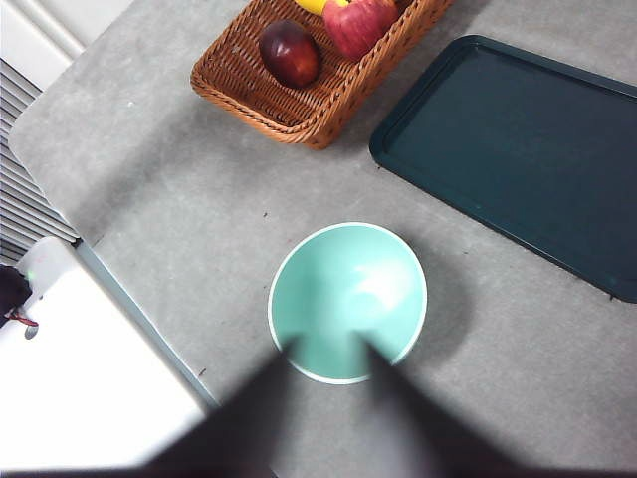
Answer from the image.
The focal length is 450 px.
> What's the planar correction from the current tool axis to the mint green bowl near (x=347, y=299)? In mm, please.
18 to the right, 113 down
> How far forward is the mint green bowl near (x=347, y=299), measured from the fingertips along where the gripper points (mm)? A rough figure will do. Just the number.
229
